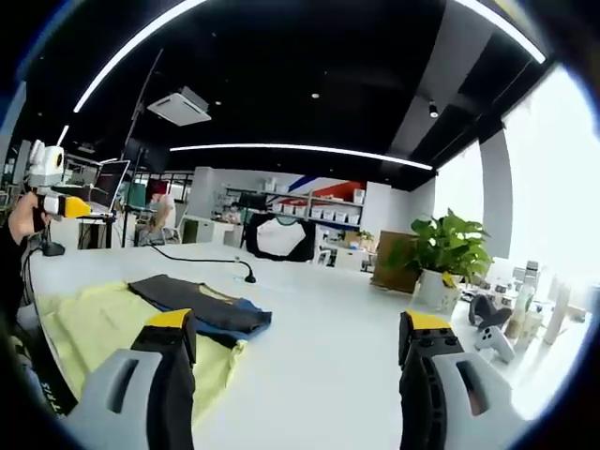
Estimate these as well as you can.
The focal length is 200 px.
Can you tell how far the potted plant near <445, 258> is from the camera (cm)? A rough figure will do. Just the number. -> 52
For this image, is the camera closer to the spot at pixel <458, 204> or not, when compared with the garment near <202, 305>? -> no
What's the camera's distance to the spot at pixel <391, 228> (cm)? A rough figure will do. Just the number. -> 488
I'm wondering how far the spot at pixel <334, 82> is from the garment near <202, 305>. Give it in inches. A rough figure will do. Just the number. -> 115
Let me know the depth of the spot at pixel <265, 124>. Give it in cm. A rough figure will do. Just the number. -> 371
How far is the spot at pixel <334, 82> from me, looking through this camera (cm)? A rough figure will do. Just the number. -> 220
